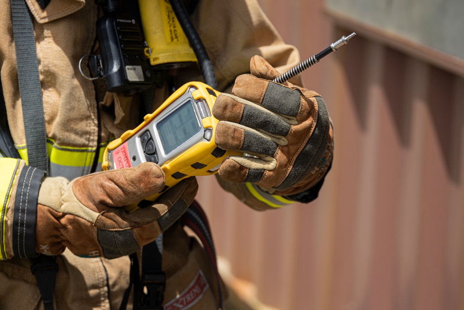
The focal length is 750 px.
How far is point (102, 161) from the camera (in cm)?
115.3
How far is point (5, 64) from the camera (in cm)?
106.3
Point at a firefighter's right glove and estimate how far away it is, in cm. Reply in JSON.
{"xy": [105, 214], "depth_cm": 104.0}
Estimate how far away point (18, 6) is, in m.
1.068
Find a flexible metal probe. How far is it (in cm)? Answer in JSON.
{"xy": [313, 59], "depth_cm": 97.7}
